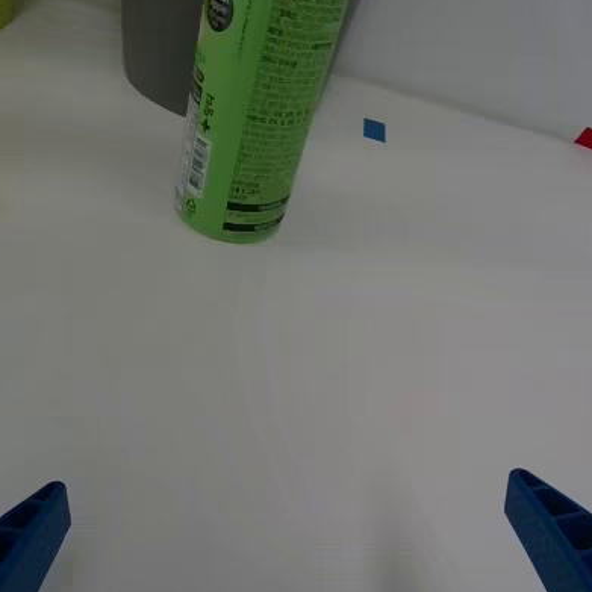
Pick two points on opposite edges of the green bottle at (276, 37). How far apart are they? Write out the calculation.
True size ~ 6.1 cm
Edge pixels: (200, 24), (334, 47)
Size in the image = sqrt((334 - 200)**2 + (47 - 24)**2) = 136 px
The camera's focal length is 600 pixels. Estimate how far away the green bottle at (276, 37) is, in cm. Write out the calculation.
Depth = focal length * true size / size in the image = 600 * 6.1 / 136 = 26.9 cm
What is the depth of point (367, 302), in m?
0.32
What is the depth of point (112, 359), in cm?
25.0
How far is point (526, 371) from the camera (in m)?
0.31
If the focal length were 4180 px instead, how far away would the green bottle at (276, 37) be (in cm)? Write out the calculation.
Depth = focal length * true size / size in the image = 4180 * 6.1 / 136 = 187.5 cm
